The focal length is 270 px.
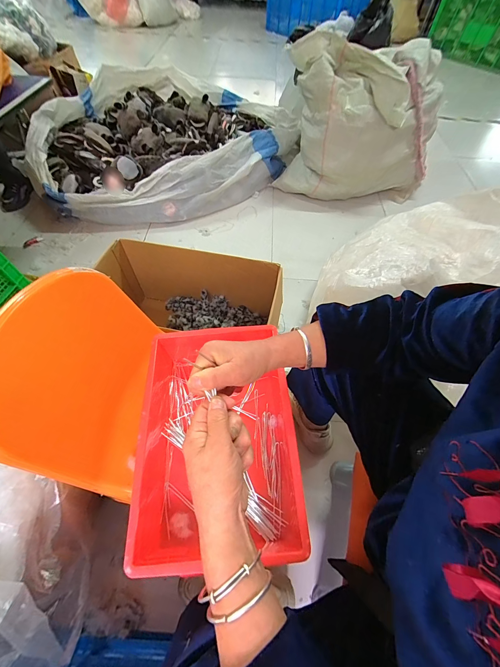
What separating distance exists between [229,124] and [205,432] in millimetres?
1667

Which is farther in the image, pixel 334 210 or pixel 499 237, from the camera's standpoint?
pixel 334 210

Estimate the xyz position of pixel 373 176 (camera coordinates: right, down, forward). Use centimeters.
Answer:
(59.2, -75.5, 132.0)

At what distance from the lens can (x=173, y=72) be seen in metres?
1.52

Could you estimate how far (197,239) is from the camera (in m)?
1.27

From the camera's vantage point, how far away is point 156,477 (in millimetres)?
487

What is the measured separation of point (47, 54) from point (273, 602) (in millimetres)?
2479

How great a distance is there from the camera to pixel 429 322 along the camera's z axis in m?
0.35

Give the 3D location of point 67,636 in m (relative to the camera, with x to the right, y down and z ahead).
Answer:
(-0.293, 0.485, 0.440)

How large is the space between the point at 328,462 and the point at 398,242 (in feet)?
2.41

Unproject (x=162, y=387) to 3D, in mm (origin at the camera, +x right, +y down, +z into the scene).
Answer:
(-177, 109, 558)

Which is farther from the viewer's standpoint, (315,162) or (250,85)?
(250,85)

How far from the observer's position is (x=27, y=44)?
1.44 meters

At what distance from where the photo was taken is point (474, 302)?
0.31 meters

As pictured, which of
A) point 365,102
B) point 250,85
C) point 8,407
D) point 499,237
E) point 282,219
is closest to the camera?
point 8,407

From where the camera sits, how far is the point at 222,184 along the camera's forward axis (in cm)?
128.3

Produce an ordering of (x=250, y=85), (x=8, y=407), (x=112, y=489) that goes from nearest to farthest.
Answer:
(x=8, y=407) < (x=112, y=489) < (x=250, y=85)

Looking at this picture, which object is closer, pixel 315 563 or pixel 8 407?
pixel 8 407

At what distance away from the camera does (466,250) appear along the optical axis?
32.91 inches

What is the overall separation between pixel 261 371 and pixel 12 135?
1.76 m

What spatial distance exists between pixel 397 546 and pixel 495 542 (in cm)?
13.3

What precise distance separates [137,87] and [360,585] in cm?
226.6

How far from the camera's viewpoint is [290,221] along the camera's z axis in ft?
4.43
